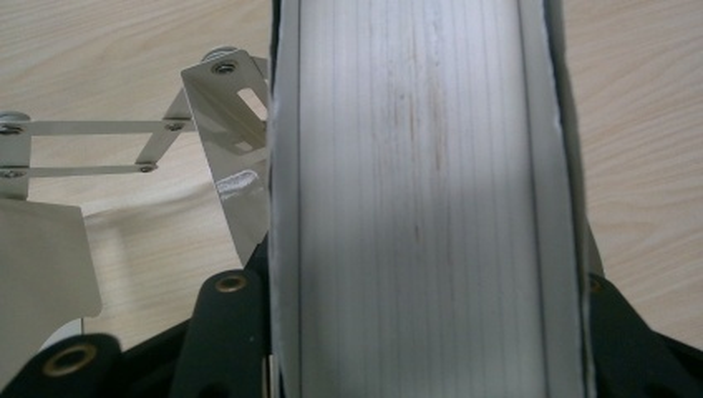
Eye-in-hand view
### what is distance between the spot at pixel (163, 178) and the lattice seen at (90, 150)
roughly 6.1 centimetres

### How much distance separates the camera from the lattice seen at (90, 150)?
roughly 27.4 centimetres

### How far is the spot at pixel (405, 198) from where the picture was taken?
roughly 6.4 centimetres

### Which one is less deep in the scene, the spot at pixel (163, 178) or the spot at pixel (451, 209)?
the spot at pixel (451, 209)

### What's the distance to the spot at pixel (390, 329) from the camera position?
roughly 6.3 centimetres

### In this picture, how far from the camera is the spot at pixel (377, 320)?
roughly 6.3 centimetres

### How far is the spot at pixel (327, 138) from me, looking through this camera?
roughly 6.6 centimetres

